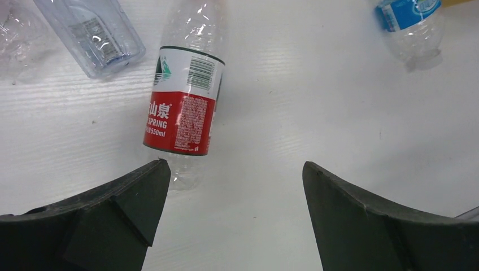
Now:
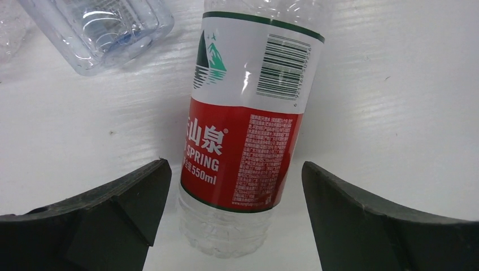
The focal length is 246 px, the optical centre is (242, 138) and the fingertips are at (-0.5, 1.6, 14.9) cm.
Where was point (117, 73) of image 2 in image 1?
[102, 82]
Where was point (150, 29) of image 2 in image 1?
[132, 54]
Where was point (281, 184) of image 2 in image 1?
[205, 141]
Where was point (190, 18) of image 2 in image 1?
[152, 52]
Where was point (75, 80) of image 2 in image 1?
[71, 85]
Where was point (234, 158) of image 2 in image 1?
[175, 120]
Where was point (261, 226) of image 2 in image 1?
[194, 166]
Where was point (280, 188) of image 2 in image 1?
[205, 143]
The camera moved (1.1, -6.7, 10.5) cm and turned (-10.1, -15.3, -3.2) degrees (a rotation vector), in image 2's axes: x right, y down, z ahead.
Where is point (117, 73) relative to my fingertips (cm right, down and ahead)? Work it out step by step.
In image 1: (102, 82)
Lens distortion: small
Corrected for the turn = (102, 82) rotated by (10.1, 15.3, 3.2) degrees = (178, 37)
Shift in x = 178 - 117 = 61 px
Pixels from centre = 178 - 242 = -64 px
Depth = (focal length * move right - pixels from centre * move ahead) / shift = (246 * 1.1 - (-64) * 10.5) / 61 = (270.6 - (-672)) / 61 = 942.6 / 61 = 15.5 cm
Right of the camera = (x - centre x) * depth / focal length = (117 - 242) * 15.5 / 246 = -7.9 cm
Down from the camera = (y - centre y) * depth / focal length = (73 - 138) * 15.5 / 246 = -4.1 cm
From the fingertips = (right, down, depth) - fingertips = (-7.9, -4.1, 15.5) - (-0.5, 1.6, 14.9) = (-7.4, -5.7, 0.6) cm
Between the fingers? no
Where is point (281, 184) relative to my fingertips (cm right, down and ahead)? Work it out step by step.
In image 1: (205, 141)
Lens distortion: small
Corrected for the turn = (205, 141) rotated by (10.1, 15.3, 3.2) degrees = (272, 97)
Shift in y = 97 - 184 = -87 px
Pixels from centre = 97 - 138 = -41 px
Depth = (focal length * move down - pixels from centre * move ahead) / shift = (246 * (-6.7) - (-41) * 10.5) / (-87) = (-1648.2 - (-430.5)) / (-87) = -1217.7 / (-87) = 14.0 cm
Right of the camera = (x - centre x) * depth / focal length = (281 - 242) * 14.0 / 246 = 2.2 cm
Down from the camera = (y - centre y) * depth / focal length = (184 - 138) * 14.0 / 246 = 2.6 cm
From the fingertips = (right, down, depth) - fingertips = (2.2, 2.6, 14.0) - (-0.5, 1.6, 14.9) = (2.7, 1.0, -0.9) cm
Between the fingers? maybe
